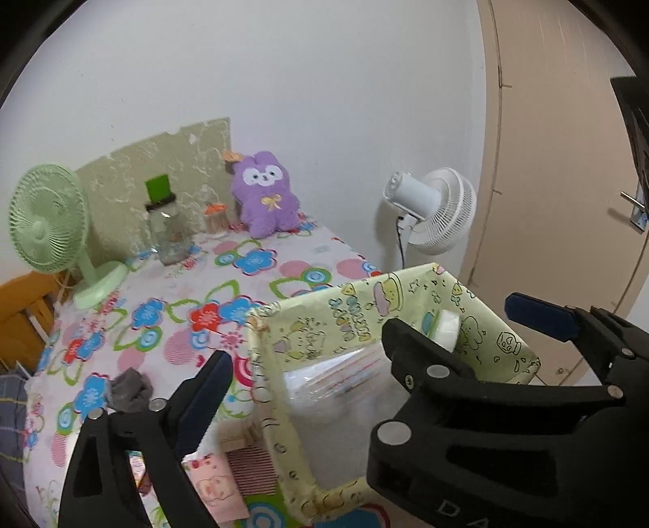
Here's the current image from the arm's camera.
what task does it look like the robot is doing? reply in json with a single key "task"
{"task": "tidying up items on the table, probably using the fabric bin"}
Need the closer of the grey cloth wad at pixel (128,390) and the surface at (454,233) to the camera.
the grey cloth wad at pixel (128,390)
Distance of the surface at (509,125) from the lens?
68.0 cm
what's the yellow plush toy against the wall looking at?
the plush is purple, not yellow
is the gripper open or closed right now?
open
